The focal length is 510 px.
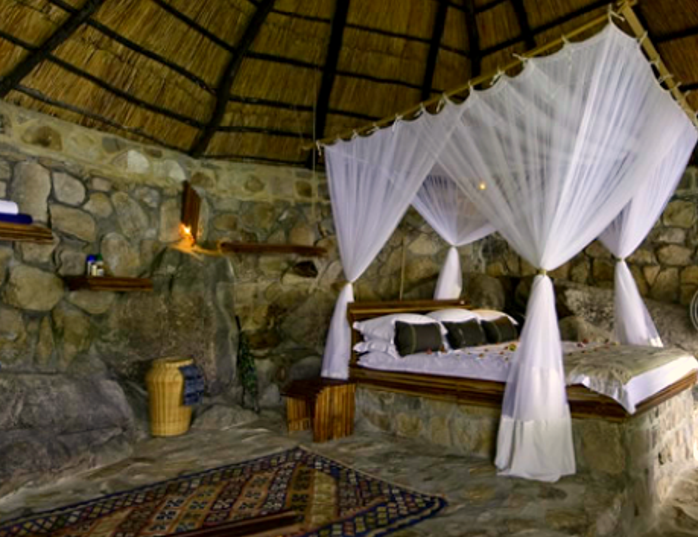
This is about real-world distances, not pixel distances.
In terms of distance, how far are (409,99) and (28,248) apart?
3713 millimetres

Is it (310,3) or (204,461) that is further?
(310,3)

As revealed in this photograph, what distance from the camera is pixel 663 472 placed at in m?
3.47

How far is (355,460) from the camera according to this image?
12.1ft

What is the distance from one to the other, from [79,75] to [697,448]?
620 centimetres

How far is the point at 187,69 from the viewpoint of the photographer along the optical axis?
4.55 meters

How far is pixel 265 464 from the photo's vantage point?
361 centimetres

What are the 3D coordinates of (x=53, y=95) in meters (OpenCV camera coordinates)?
(-2.28, -1.35, 4.20)

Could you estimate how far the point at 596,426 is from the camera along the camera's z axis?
310cm

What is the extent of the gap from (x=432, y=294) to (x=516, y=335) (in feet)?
4.37

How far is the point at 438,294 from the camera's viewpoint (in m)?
5.66

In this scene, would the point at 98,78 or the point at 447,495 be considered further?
the point at 98,78

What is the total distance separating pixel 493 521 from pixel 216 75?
13.9 feet

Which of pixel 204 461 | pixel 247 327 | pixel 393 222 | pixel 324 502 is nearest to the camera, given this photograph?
pixel 324 502

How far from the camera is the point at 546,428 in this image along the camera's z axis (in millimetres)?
3076

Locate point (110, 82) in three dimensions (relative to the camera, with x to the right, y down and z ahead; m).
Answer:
(-1.92, -1.50, 4.33)

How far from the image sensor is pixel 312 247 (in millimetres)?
5550

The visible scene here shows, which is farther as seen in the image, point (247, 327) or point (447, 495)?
point (247, 327)

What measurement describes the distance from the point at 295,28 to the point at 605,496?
4289 millimetres

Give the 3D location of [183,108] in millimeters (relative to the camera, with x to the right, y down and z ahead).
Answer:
(-1502, -1463, 4842)

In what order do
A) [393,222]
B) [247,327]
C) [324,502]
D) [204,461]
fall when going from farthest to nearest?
[247,327] > [393,222] > [204,461] > [324,502]

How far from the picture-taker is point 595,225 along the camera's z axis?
128 inches

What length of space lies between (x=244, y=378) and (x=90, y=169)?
2.27 m
